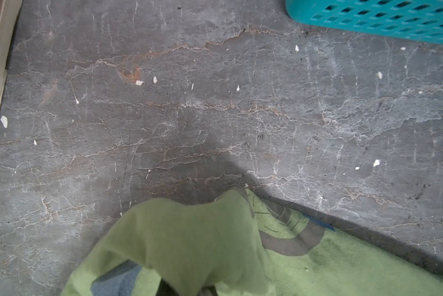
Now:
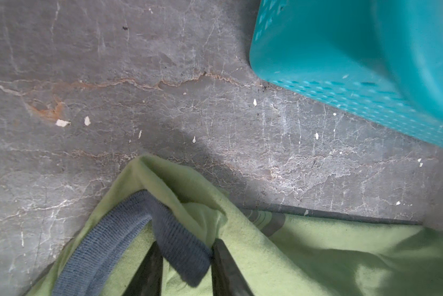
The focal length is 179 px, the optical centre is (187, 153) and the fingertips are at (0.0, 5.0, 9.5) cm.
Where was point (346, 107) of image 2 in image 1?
[417, 37]
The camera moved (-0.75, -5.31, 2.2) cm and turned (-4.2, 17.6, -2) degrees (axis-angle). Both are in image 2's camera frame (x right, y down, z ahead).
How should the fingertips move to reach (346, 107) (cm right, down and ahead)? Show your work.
Match in image 1: (417, 37)
Lens distortion: small
Corrected for the turn = (417, 37) rotated by (4.2, -17.6, 2) degrees = (318, 57)
Disparity in y = 57 - 107 = -50 px
Pixels from centre = 57 - 153 = -96 px
Depth = (focal length · move down - pixels from centre · move ahead) / disparity = (179 · (-5.31) - (-96) · 2.2) / (-50) = (-950.49 - (-211.2)) / (-50) = -739.29 / (-50) = 14.8 cm
Right of the camera ≈ 13.2 cm
Down from the camera ≈ -3.5 cm
Offset = (right, down, depth) - fingertips = (13.2, -3.5, 14.8) - (0.0, 5.0, 9.5) = (13.2, -8.5, 5.3) cm
Would the fingertips close on that exact spot? no
